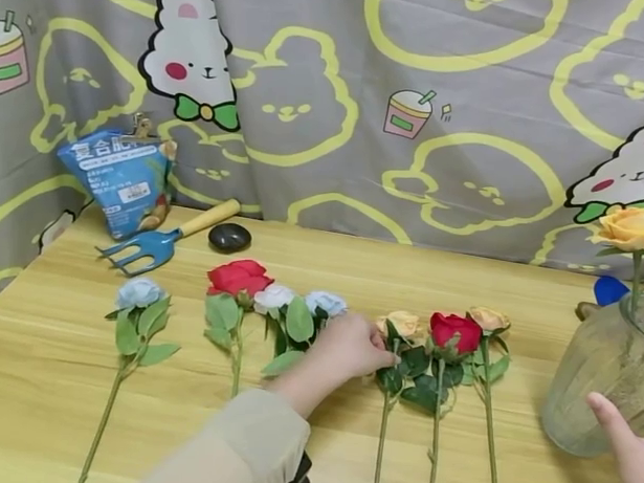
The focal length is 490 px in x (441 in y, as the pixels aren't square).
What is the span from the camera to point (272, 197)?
28.09 inches

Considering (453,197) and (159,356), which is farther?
(453,197)

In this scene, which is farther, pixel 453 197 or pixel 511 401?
pixel 453 197

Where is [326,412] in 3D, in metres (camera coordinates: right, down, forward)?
(0.005, 0.189, 0.501)

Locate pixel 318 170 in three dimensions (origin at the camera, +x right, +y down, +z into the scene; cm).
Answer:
(-0.5, -10.9, 66.8)

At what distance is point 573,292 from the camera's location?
26.13 inches

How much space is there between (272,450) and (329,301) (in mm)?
230

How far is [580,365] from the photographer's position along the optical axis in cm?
42.6

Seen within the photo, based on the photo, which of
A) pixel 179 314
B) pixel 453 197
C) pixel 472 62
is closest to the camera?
pixel 472 62

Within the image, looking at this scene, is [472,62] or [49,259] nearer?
[472,62]

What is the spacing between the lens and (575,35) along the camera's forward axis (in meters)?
0.490

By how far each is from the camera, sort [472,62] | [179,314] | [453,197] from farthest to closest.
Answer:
[453,197], [179,314], [472,62]

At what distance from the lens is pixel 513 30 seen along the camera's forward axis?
0.494 metres

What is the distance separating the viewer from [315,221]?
73.4cm

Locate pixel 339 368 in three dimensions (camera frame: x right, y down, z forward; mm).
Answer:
(16, 126, 446)

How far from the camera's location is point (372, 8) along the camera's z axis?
495 mm

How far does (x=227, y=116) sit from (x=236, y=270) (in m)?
0.236

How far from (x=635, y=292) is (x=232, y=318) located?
1.297ft

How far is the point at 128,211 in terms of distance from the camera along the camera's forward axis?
654 mm

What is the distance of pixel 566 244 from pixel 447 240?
0.167 meters

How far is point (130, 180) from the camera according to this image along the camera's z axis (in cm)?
65.2

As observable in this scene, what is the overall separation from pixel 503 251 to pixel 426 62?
34.1cm

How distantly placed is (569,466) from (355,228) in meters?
0.411
